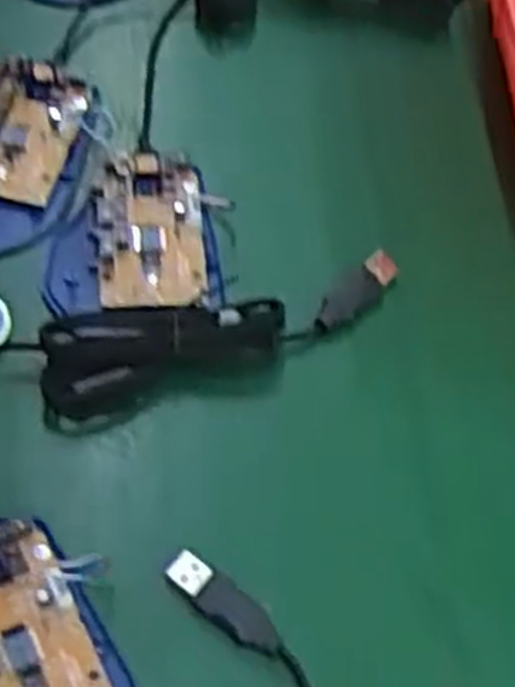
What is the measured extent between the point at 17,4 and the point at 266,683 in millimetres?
369

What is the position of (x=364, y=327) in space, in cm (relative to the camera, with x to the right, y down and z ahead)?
(4.6, -0.7, 46.9)

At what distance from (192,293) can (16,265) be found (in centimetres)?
7.9

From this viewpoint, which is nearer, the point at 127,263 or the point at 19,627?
the point at 19,627

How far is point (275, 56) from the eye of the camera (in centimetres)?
56.4

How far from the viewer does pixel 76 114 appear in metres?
0.510

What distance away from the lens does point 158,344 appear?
43.5cm

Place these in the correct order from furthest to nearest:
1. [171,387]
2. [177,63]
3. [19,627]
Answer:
[177,63]
[171,387]
[19,627]

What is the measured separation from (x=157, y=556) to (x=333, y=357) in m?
0.118

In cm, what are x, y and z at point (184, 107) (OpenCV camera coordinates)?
(-3.6, -11.7, 53.9)

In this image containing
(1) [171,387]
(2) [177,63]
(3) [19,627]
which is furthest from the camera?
(2) [177,63]

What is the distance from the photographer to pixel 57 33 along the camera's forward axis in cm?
55.7

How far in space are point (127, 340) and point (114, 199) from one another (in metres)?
0.077

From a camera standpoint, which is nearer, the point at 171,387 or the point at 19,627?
the point at 19,627

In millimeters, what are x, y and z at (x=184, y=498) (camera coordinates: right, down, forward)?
(-29, 60, 424)

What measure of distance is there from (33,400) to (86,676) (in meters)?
0.121

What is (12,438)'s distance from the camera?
1.394 ft

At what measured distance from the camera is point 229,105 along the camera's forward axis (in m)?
0.542

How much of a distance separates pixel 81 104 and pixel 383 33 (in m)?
0.168

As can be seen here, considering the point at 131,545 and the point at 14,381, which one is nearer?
the point at 131,545

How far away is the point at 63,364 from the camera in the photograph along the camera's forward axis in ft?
1.403

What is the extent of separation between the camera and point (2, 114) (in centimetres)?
50.3

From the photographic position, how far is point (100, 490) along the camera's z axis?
0.416 meters
